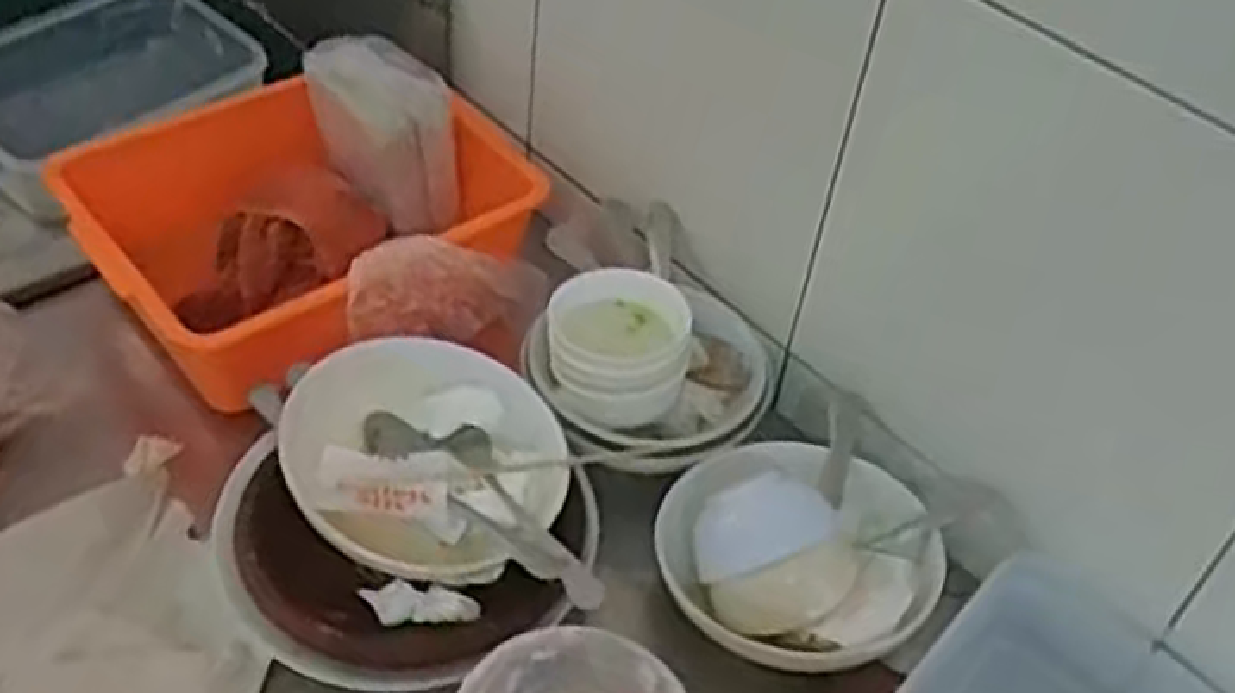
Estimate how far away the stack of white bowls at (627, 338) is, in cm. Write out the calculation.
Edge pixels: (619, 267), (619, 429)
True span ≈ 10.8 cm
Apparent span = 429 - 267 = 162 px
Focal length ≈ 1220 px
Depth = focal length * true span / apparent span = 1220 * 10.8 / 162 = 81.3 cm
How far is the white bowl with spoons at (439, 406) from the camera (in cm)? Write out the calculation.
Edge pixels: (277, 454), (568, 454)
True span ≈ 17.6 cm
Apparent span = 568 - 277 = 291 px
Depth = focal length * true span / apparent span = 1220 * 17.6 / 291 = 73.8 cm
